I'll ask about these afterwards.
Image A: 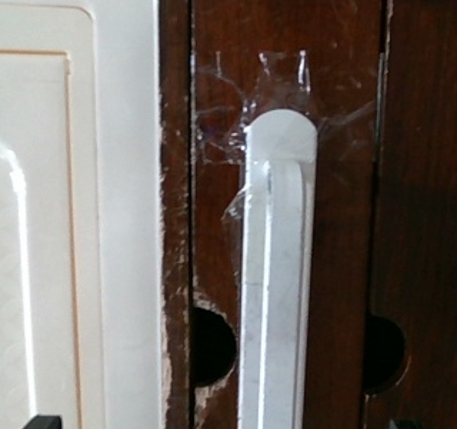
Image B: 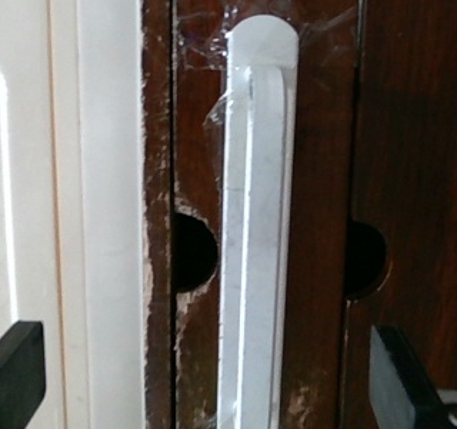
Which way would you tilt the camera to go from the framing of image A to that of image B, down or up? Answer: down
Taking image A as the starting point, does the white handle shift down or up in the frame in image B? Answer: up
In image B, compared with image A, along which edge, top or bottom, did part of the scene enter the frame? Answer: bottom
